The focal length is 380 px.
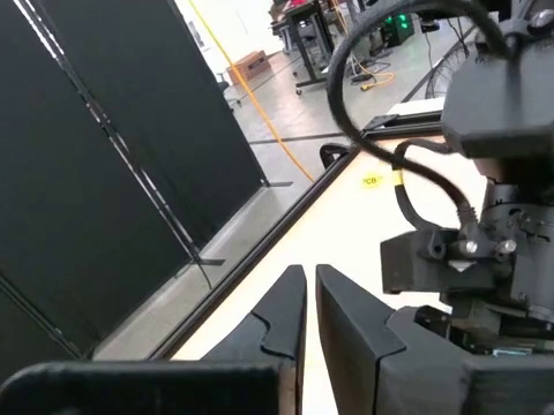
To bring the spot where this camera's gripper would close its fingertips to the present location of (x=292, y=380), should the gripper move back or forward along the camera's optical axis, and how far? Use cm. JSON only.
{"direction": "back", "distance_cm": 5.3}

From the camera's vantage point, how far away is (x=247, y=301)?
55.5 centimetres

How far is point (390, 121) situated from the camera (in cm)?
83.4

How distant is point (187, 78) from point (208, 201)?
2.753 ft

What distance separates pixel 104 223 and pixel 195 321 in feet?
6.172

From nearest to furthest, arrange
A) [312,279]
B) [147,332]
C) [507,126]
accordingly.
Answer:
[507,126], [312,279], [147,332]

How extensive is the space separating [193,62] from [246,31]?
3125 mm

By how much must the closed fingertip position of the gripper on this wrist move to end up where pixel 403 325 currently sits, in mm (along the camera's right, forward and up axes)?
(15, -40, -2)

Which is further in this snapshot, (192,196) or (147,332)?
(192,196)

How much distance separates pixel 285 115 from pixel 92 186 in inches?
109.62

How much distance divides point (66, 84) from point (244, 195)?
1377mm

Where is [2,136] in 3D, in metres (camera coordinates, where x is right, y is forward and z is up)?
(-1.384, 1.848, 0.359)

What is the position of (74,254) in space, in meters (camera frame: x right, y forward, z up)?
(-1.164, 2.114, -0.268)

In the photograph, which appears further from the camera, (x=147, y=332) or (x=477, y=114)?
(x=147, y=332)

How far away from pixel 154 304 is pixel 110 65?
1499mm

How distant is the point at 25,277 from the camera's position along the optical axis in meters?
1.972

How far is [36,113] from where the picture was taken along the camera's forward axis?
1.928 m

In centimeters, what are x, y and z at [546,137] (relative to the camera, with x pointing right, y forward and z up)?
(11.4, 15.9, 3.0)

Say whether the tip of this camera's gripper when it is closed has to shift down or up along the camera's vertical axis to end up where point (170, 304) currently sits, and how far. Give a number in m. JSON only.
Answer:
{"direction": "down", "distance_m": 0.594}

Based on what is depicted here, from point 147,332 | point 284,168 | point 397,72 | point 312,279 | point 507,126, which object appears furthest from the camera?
point 397,72

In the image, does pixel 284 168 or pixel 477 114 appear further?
pixel 284 168

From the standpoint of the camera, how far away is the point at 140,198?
2.326 meters

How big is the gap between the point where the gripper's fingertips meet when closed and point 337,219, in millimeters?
536

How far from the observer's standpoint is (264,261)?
2.050ft

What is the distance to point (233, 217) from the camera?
2.853 meters

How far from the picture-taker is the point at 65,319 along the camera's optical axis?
211.5cm

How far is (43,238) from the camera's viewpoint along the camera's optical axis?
2.005m
